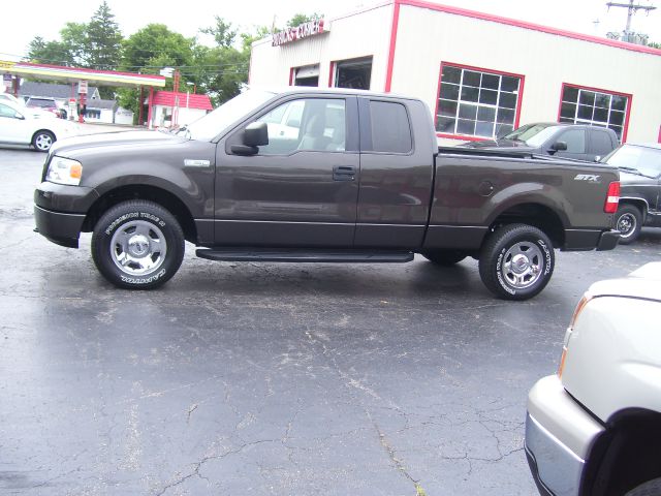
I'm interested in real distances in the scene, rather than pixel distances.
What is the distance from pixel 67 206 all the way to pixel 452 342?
11.8 ft

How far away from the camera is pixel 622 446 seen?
2354 mm

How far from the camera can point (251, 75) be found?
3008cm

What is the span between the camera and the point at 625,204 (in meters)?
12.0

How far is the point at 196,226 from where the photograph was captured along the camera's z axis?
20.9ft

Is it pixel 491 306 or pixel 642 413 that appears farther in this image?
pixel 491 306

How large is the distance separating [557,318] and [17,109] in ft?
59.0

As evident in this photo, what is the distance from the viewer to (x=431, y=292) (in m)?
7.41

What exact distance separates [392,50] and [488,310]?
13014 mm

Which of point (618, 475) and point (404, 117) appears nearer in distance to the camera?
point (618, 475)

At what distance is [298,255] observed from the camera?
6547mm

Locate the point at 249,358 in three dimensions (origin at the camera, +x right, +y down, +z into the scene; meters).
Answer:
(-0.59, 0.80, 4.95)

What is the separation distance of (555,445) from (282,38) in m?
24.7

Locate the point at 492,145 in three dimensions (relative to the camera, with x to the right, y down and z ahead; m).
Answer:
(3.06, -1.94, 12.89)

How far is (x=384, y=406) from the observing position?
14.2ft

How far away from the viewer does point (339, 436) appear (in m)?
3.86

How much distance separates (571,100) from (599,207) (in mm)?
15671

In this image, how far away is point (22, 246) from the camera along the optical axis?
309 inches

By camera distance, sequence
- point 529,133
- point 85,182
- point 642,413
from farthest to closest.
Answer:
point 529,133, point 85,182, point 642,413

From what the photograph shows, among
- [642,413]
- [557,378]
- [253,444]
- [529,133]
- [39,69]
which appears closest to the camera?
[642,413]

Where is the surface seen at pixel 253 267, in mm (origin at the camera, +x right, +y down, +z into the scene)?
(-891, 221, 7898)

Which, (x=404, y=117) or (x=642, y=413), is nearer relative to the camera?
(x=642, y=413)

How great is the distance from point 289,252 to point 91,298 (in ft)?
6.07
